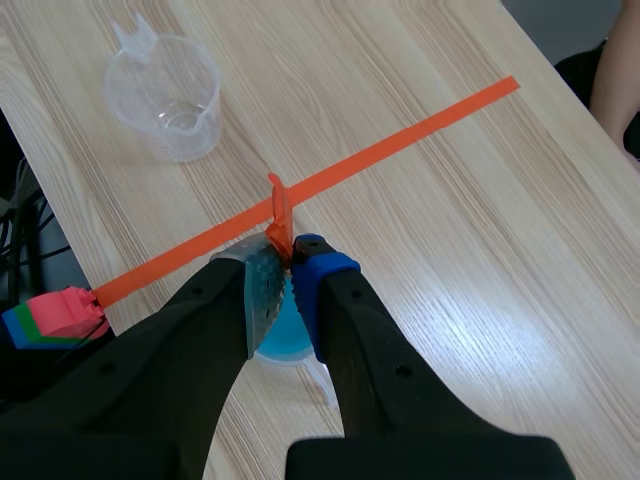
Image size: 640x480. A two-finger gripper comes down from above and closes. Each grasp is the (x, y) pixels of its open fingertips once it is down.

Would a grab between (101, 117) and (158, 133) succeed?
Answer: No

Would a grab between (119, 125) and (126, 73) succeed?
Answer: No

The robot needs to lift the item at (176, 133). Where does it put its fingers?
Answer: [[107, 143], [151, 107]]

